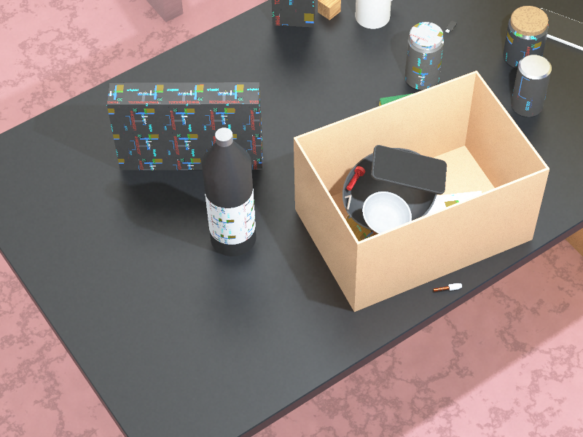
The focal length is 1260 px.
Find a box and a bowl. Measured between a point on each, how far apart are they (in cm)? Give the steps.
Box: pixel (182, 121), depth ~ 240.9 cm
Bowl: pixel (385, 211), depth ~ 229.4 cm
Offset in the image plane ~ 41.6 cm
Depth offset = 240.9 - 229.4 = 11.5 cm
Straight-line distance = sqrt(offset in the image plane**2 + depth offset**2) = sqrt(41.6**2 + 11.5**2) = 43.2 cm
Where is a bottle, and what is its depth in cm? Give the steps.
Position in the image: (229, 195)
Edges: (205, 193), (252, 190)
Span in pixels = sqrt((252 - 205)**2 + (193 - 190)**2) = 47 px
True span ~ 8.5 cm
Distance = focal length * true span / span in pixels = 1260 * 8.5 / 47 = 227.9 cm
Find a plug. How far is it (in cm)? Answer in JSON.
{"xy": [449, 288], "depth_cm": 234.9}
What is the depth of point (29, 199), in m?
2.494
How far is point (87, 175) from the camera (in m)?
2.526
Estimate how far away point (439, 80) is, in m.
2.651
